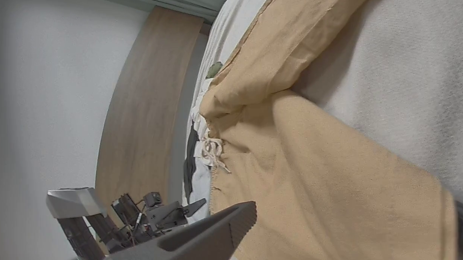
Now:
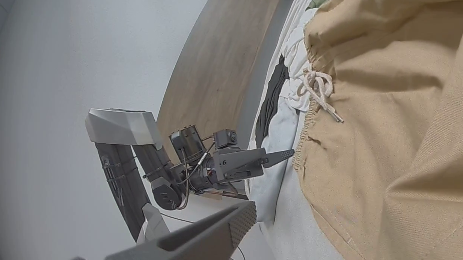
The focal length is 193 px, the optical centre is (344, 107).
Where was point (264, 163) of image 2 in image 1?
[186, 213]
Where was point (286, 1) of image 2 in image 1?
[197, 56]
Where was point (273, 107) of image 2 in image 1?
[192, 166]
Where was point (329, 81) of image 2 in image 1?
[219, 144]
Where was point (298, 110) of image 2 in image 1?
[209, 166]
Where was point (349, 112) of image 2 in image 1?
[233, 166]
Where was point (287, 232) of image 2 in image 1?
out of view
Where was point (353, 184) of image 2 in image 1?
hidden
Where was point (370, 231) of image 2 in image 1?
[247, 239]
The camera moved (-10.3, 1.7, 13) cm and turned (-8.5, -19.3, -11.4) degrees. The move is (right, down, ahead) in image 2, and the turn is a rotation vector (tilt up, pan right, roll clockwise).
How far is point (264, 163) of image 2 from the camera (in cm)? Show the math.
In image 1: (186, 213)
Lens distortion: too large to triangulate
Depth by eye ≈ 28.4 cm
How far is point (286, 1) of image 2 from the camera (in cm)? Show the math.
In image 1: (197, 56)
Lens distortion: too large to triangulate
Depth by eye ≈ 113.7 cm
